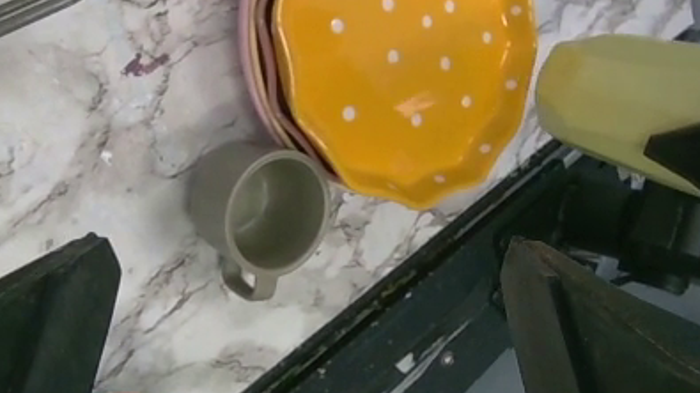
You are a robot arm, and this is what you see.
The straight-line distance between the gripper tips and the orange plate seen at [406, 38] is 27.4 centimetres.
